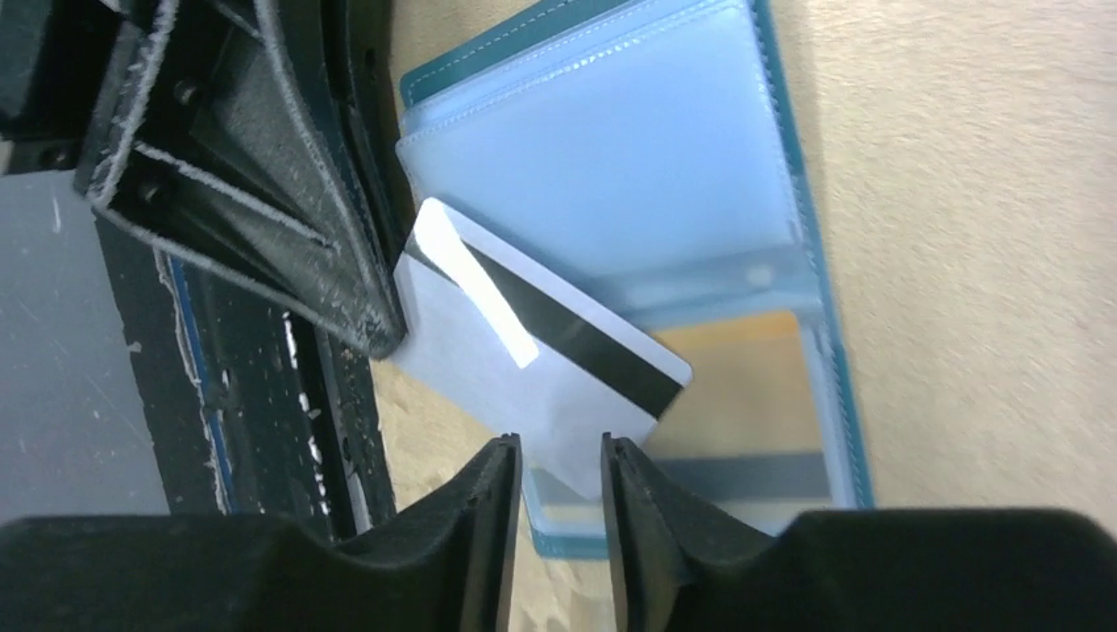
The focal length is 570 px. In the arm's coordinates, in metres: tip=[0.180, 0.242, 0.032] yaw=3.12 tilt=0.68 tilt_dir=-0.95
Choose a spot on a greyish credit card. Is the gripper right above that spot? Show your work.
Greyish credit card: pixel (560, 375)
Going straight down, the gripper lands at: (593, 431)
Gap right in the picture: about -0.010 m
Gap up in the picture: about 0.016 m
Picture right, in the arm's axes = (cos(yaw), sin(yaw)) = (cos(3.12), sin(3.12)) = (-1.000, 0.022)
Picture up, in the arm's axes = (-sin(yaw), cos(yaw)) = (-0.022, -1.000)
Move = gap right * picture right + gap up * picture up = -0.010 * (-1.000, 0.022) + 0.016 * (-0.022, -1.000) = (0.010, -0.016) m
Target = tip + move = (0.180, 0.242) + (0.010, -0.016) = (0.190, 0.226) m
Length of the move = sqrt(0.010^2 + (-0.016)^2) = 0.019 m
Lined up (within 0.02 m)? 0.019 < 0.02, so yes
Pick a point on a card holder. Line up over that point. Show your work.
Card holder: pixel (606, 144)
Going straight down, the gripper lands at: (593, 431)
Gap right in the picture: about 0.005 m
Gap up in the picture: about 0.080 m
Picture right, in the arm's axes = (cos(yaw), sin(yaw)) = (cos(3.12), sin(3.12)) = (-1.000, 0.022)
Picture up, in the arm's axes = (-sin(yaw), cos(yaw)) = (-0.022, -1.000)
Move = gap right * picture right + gap up * picture up = 0.005 * (-1.000, 0.022) + 0.080 * (-0.022, -1.000) = (-0.007, -0.080) m
Target = tip + move = (0.180, 0.242) + (-0.007, -0.080) = (0.173, 0.162) m
Length of the move = sqrt((-0.007)^2 + (-0.080)^2) = 0.080 m
Already lined up (within 0.02 m)? 0.080 >= 0.02, so no
